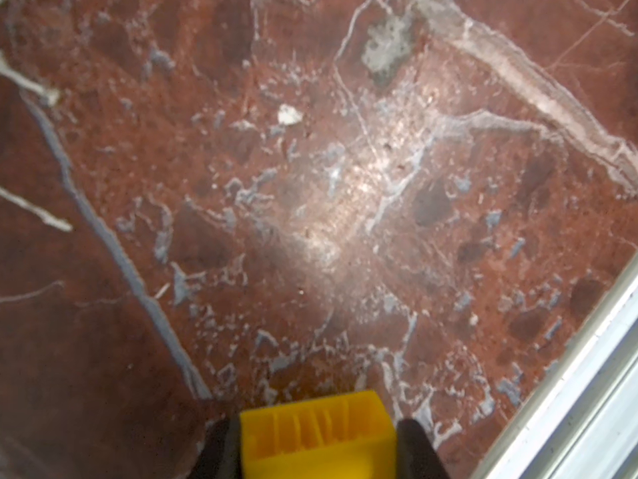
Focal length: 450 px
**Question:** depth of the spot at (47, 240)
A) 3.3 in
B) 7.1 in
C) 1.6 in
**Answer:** A

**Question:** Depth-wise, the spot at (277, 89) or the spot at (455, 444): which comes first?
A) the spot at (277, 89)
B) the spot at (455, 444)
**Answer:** A

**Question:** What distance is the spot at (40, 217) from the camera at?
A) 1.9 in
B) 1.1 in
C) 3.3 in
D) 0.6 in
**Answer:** C

